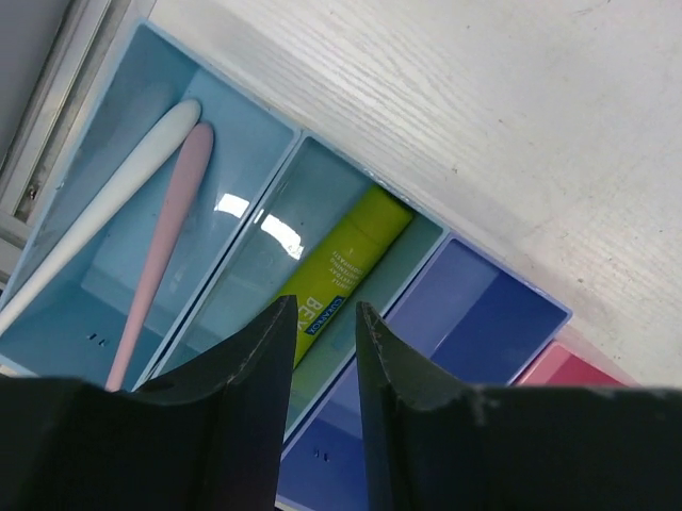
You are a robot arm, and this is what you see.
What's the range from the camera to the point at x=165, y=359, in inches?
7.9
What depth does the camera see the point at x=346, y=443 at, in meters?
0.290
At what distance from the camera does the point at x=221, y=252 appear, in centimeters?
18.1
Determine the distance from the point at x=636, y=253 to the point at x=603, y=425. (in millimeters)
283
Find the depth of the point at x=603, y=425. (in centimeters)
3.2
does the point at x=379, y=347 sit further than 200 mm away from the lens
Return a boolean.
False
